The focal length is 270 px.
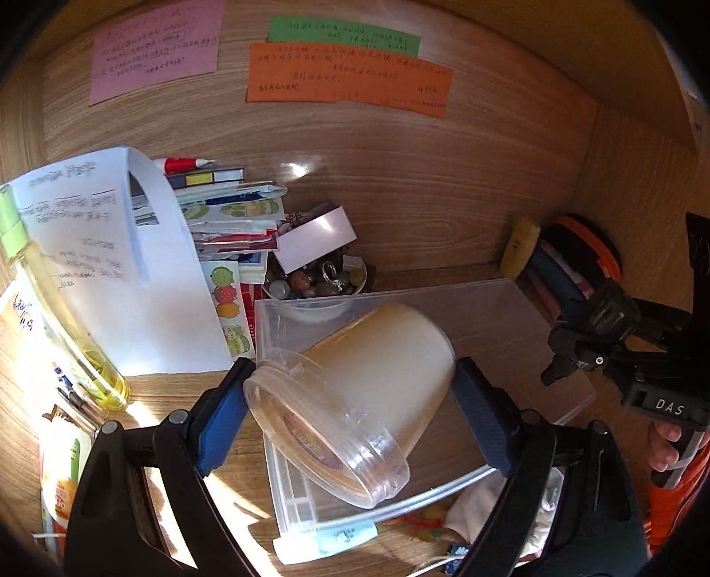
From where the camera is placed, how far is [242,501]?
143 millimetres

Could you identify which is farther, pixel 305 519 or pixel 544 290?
pixel 544 290

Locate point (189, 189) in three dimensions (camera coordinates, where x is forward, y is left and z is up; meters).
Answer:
(0.179, 0.132, 0.078)

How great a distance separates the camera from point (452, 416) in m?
0.217

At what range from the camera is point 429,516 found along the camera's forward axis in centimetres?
14.7

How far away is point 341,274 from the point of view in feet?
0.865

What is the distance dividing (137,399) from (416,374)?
0.258 meters

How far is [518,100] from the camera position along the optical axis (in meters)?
0.242

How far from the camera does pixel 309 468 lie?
0.091 m

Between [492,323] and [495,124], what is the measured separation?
248 millimetres

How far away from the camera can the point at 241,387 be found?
0.089 m

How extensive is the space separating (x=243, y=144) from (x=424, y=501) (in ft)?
1.010

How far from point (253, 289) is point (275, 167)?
0.129 meters

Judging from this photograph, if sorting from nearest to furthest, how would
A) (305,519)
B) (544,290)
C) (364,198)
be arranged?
(305,519)
(364,198)
(544,290)

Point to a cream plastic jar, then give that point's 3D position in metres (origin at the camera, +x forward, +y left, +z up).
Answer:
(355, 391), at (0.074, 0.000, -0.029)

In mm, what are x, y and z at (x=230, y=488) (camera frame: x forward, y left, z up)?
(149, 94, -151)

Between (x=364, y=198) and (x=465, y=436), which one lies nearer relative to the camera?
(x=465, y=436)

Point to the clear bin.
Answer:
[532,320]

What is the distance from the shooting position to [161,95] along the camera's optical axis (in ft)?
0.512
